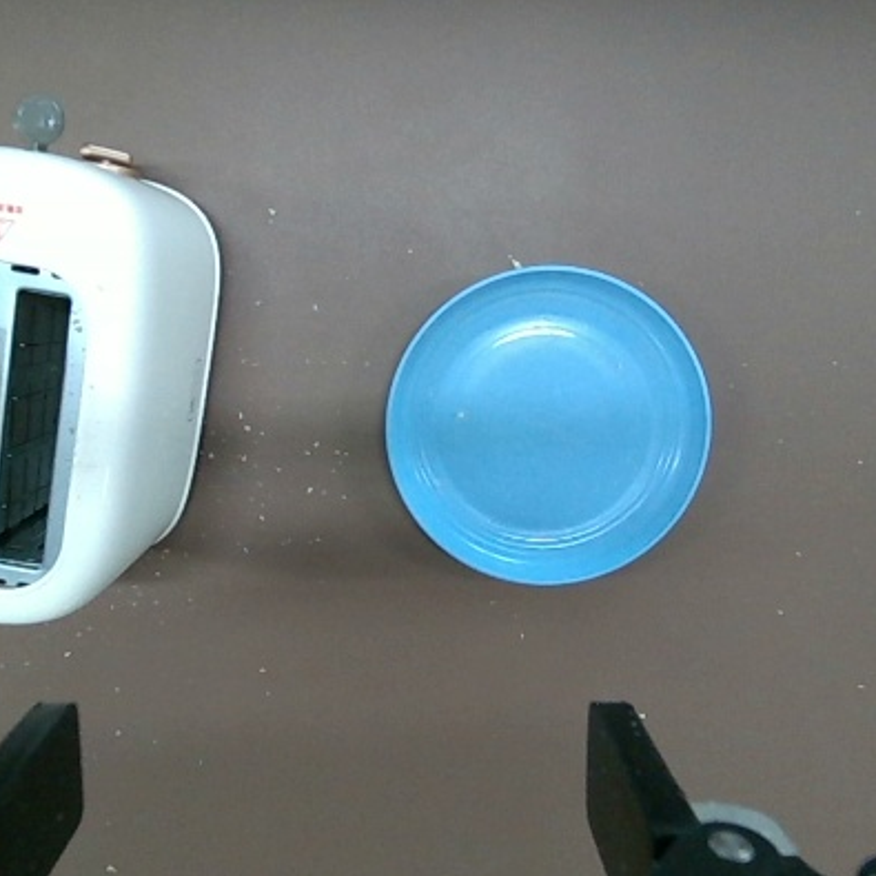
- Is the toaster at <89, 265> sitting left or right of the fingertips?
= left
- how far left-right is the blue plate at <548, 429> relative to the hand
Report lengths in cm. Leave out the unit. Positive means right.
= 10.9
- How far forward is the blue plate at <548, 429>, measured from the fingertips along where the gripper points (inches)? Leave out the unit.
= 15.0
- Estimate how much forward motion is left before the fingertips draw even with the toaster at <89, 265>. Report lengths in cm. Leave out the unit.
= 22.3
